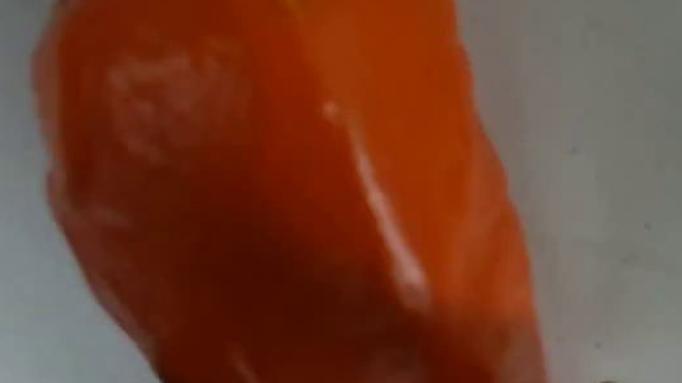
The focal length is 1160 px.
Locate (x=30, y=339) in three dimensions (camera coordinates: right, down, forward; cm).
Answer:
(-3.8, 1.8, 14.3)

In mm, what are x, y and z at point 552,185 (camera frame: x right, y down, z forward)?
(25, -1, 138)

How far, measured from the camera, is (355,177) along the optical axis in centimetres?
9.9

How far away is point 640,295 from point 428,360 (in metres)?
0.046

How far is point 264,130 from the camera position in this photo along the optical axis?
98 mm

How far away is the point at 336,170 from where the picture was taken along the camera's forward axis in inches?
3.88

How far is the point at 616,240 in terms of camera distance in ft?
0.460

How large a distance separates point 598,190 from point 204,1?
0.061 metres

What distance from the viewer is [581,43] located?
0.440 ft

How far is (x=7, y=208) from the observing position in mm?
138

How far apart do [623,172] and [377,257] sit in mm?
48

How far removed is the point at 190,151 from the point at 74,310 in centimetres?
5.0

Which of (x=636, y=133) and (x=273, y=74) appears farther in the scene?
(x=636, y=133)

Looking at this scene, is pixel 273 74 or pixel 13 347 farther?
pixel 13 347

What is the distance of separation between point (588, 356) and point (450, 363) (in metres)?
0.043

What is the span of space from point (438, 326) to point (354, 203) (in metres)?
0.015

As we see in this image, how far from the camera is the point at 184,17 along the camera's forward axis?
0.320 ft

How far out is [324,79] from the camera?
9.7 centimetres

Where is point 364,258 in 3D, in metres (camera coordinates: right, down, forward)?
(0.002, 0.006, 0.101)

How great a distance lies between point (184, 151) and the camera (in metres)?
0.100
